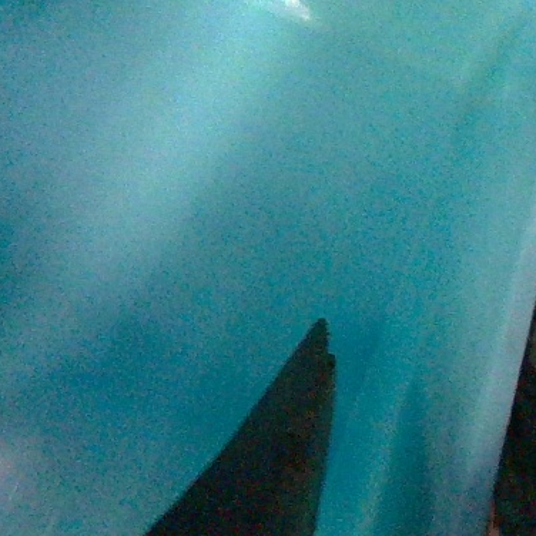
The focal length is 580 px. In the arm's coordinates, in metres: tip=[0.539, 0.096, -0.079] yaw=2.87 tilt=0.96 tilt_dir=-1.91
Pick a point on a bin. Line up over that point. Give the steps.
Bin: at (168, 137)
Going straight down, the gripper lands at: (360, 377)
Error right in the image ≈ -0.060 m
Error up in the image ≈ 0.070 m
Image right, in the arm's axes = (cos(yaw), sin(yaw)) = (cos(2.87), sin(2.87)) = (-0.963, 0.268)
Image up, in the arm's axes = (-sin(yaw), cos(yaw)) = (-0.268, -0.963)
Move = error right · image right + error up · image up = -0.060 · (-0.963, 0.268) + 0.070 · (-0.268, -0.963) = (0.039, -0.083) m
Target = tip + move = (0.539, 0.096) + (0.039, -0.083) = (0.578, 0.013) m
Distance to move = √(0.039² + (-0.083)²) = 0.092 m
Already lined up (within 0.02 m)? 0.092 ≥ 0.02, so no
